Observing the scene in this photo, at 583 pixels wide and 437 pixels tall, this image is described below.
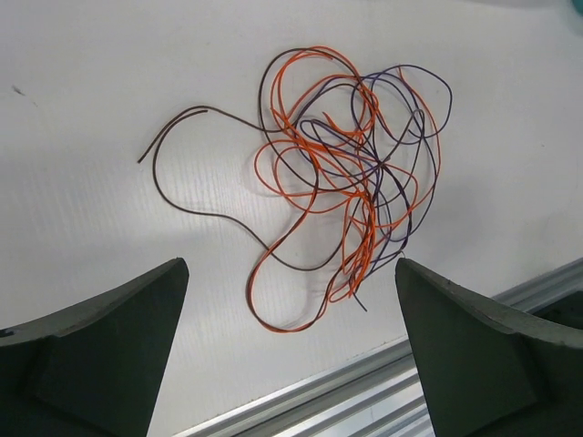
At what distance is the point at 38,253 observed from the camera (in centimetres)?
23.9

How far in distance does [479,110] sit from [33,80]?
445 millimetres

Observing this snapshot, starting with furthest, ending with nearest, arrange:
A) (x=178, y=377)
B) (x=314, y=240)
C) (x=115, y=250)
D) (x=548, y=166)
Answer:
(x=548, y=166) → (x=314, y=240) → (x=178, y=377) → (x=115, y=250)

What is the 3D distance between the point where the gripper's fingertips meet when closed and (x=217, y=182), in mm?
162

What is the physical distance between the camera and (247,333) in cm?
30.9

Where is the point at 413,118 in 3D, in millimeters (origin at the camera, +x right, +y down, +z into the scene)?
(128, -113, 382)

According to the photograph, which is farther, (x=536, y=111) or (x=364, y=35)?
(x=536, y=111)

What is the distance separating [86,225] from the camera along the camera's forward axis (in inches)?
9.86

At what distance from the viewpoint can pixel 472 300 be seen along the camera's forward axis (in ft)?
0.312

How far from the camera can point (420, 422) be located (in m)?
0.407

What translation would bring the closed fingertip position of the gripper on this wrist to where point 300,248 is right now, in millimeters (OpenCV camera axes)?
(8, 5, 178)

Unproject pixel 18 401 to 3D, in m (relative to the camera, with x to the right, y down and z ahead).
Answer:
(-0.047, 0.030, 0.060)

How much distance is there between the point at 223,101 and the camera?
0.950 feet

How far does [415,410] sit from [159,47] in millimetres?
442

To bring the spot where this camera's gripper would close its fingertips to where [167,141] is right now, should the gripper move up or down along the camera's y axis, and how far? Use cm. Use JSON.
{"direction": "up", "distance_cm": 8.0}

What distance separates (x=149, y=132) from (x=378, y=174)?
21.7cm

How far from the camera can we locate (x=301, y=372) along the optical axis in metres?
0.336

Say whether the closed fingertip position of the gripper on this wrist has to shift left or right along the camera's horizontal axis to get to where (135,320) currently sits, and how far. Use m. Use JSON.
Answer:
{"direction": "left", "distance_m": 0.044}

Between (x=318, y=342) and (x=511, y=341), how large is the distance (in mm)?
288

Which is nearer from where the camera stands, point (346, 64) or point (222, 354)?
point (222, 354)

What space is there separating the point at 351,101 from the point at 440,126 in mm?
124

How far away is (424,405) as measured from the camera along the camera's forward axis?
1.348 feet

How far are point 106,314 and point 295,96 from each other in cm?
27.2

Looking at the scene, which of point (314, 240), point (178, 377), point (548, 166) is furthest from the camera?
point (548, 166)

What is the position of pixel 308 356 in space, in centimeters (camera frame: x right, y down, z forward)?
(1.4, 12.5, 33.8)

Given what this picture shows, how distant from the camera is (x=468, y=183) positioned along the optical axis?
0.427 meters

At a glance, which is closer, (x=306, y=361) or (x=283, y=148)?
(x=283, y=148)
